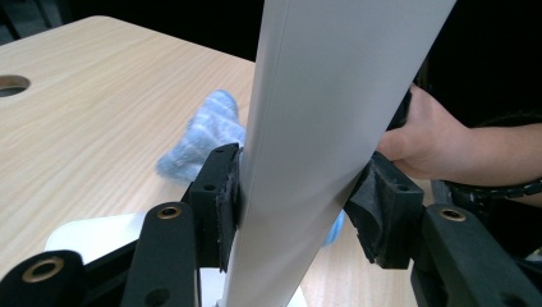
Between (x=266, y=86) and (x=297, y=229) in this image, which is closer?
(x=266, y=86)

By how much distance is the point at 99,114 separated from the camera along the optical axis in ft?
1.05

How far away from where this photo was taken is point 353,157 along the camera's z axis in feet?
0.26

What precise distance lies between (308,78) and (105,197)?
244 mm

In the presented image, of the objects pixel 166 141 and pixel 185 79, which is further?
pixel 185 79

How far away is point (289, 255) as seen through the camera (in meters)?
0.11

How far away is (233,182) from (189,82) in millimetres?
345

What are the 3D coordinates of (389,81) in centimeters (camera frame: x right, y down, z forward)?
(2.9, -1.7, 6.6)

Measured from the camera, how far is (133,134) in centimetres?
30.6

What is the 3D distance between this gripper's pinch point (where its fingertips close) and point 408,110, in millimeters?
128

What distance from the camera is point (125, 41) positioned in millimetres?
453

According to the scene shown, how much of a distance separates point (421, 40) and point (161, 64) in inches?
16.79

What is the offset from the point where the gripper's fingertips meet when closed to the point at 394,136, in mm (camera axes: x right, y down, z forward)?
(77, -18, 81)

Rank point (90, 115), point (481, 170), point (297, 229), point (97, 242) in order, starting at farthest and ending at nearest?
point (90, 115) > point (481, 170) > point (97, 242) > point (297, 229)

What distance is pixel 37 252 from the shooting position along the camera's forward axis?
0.661 feet

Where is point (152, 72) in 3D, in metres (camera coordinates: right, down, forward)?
(-0.171, -0.118, 0.404)

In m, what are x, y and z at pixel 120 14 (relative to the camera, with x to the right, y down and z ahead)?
(-0.687, -0.639, 1.268)

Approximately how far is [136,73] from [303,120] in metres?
0.39

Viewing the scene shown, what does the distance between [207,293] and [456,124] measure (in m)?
0.24

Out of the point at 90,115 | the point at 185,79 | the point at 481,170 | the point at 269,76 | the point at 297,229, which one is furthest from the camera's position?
the point at 185,79

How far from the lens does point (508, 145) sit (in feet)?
0.80

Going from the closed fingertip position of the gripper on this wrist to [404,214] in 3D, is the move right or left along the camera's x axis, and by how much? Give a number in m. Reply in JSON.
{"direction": "right", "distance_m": 0.026}

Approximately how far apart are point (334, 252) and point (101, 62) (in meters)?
0.40

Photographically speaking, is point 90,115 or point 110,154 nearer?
point 110,154

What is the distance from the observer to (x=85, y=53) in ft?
1.34

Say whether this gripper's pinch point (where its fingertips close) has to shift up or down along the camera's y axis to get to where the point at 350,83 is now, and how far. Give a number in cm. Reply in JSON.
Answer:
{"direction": "up", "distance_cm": 2.3}

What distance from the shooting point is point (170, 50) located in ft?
1.51
